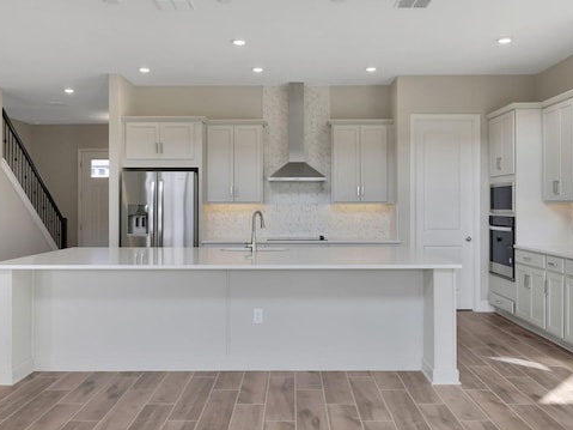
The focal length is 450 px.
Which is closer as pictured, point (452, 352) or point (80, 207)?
point (452, 352)

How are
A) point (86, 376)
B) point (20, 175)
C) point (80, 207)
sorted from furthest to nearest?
point (80, 207) → point (20, 175) → point (86, 376)

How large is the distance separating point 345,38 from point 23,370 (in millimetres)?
3876

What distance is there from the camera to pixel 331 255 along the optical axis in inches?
142

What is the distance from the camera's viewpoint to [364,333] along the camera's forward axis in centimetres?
347

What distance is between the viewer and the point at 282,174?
18.5 feet

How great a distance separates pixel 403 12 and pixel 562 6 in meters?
1.24

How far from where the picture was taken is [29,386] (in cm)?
319

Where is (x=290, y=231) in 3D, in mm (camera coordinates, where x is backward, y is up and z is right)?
(-6124, -226, 49)

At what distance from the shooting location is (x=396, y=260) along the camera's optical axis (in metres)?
3.28

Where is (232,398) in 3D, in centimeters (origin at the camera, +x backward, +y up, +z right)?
(-297, -120, -35)

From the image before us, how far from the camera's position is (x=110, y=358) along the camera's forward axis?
3489mm

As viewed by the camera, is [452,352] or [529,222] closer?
[452,352]

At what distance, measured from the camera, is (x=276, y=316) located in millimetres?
3494

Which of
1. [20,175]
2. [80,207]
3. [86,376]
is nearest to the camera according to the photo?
[86,376]

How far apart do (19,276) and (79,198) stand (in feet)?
20.3

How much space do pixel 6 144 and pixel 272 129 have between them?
4.43 m

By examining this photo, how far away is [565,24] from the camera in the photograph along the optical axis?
3.95m

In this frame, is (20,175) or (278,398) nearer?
(278,398)

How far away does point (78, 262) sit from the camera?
320 cm

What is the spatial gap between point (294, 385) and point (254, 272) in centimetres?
87

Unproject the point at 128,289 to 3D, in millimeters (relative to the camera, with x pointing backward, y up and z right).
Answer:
(-3500, -571, -1214)

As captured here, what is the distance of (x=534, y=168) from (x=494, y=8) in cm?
194
